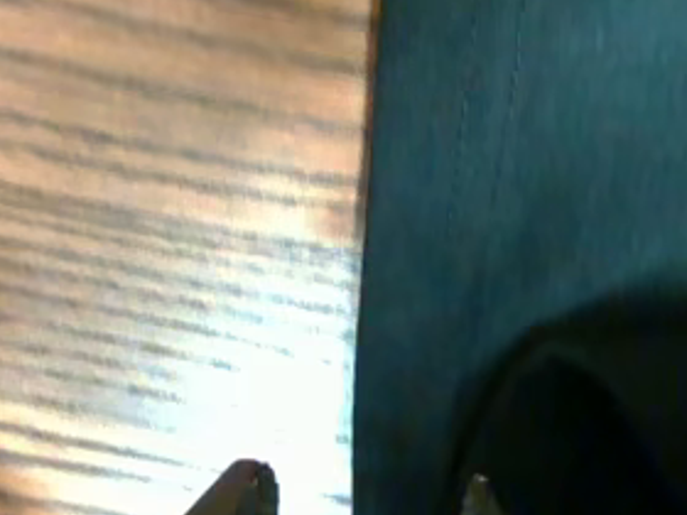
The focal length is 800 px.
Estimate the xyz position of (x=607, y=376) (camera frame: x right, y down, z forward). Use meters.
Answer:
(0.042, 0.019, 0.125)

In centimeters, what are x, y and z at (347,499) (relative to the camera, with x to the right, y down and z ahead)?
(0.1, 4.2, 14.1)

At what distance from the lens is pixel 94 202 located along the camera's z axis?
0.407 feet

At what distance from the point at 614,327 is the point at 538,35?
4.7cm

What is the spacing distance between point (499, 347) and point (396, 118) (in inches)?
1.57

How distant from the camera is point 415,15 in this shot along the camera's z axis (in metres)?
0.11

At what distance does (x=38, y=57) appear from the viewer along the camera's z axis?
0.12 meters

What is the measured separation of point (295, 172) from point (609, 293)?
5.1cm

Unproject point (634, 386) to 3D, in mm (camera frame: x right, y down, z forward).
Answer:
(46, 20, 125)

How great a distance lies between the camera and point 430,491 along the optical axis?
0.447ft

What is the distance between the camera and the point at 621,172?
11.4cm

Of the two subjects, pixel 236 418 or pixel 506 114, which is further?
pixel 236 418

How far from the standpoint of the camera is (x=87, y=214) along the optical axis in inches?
4.91

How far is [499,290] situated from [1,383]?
0.09 m

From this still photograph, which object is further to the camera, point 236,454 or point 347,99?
point 236,454

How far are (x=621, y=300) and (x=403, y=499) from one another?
1.98 inches

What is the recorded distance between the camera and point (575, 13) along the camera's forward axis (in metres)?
0.11

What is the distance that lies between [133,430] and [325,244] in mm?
49

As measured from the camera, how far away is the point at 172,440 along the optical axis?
14.0 centimetres

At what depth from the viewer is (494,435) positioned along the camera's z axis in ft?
0.43
